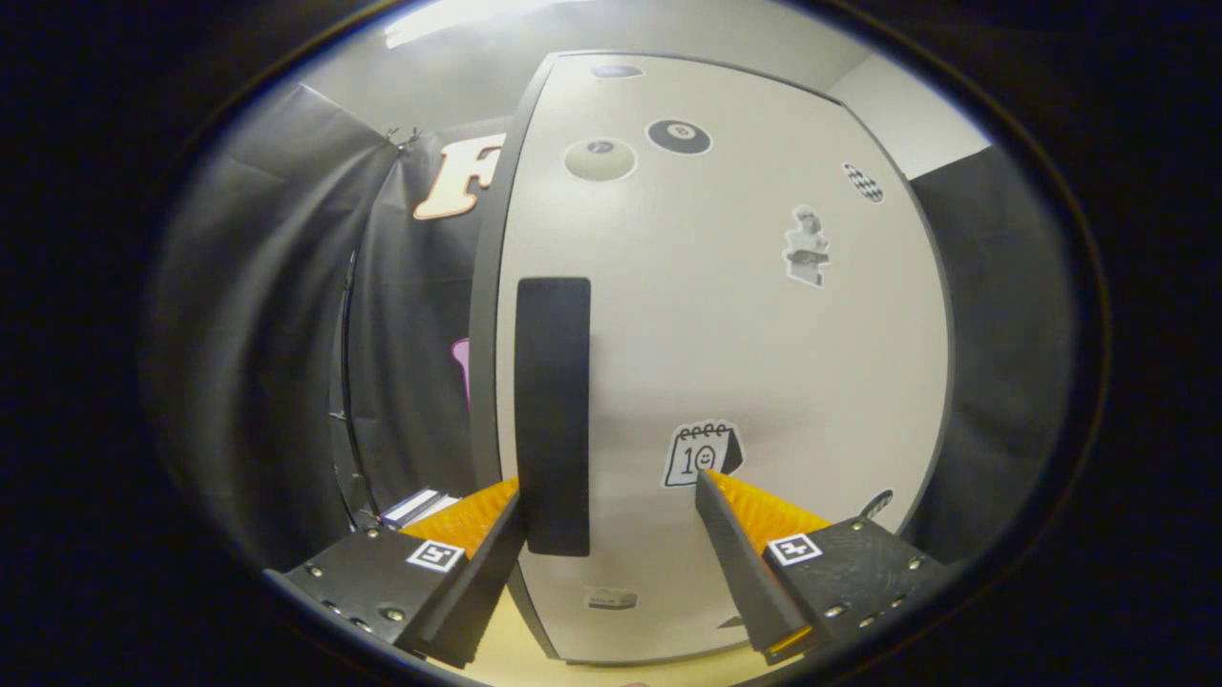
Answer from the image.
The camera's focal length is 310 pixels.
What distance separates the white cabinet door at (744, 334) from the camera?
Its depth is about 155 mm.
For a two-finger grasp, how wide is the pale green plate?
I can't find the pale green plate in this picture.
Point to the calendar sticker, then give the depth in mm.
(703, 454), 155 mm
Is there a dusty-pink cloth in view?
no
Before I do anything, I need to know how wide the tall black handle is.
Maybe 29 mm.
